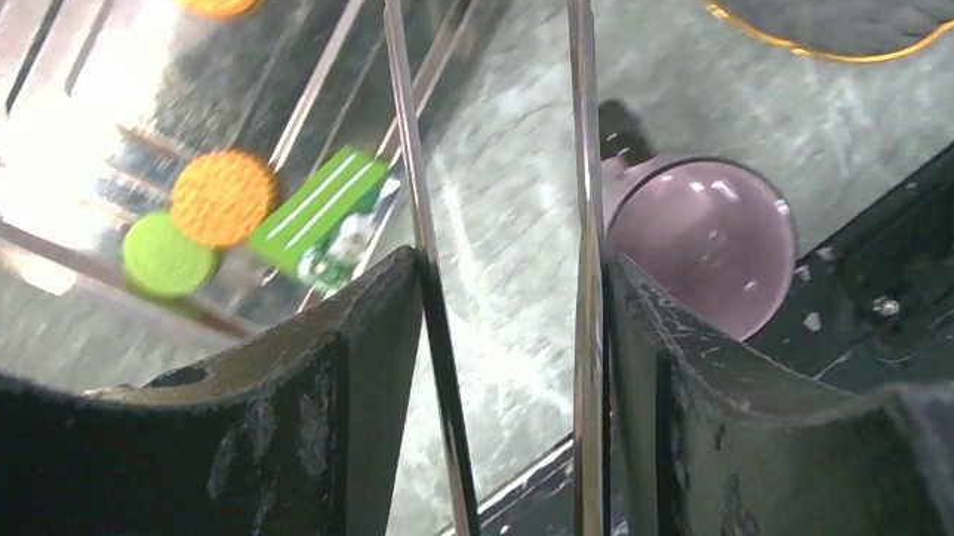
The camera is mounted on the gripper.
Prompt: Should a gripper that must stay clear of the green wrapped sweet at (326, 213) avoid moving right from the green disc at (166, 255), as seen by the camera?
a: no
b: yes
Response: b

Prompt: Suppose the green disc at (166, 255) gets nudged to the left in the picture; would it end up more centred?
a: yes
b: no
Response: b

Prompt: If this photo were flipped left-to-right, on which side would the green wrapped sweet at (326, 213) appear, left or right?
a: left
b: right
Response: b

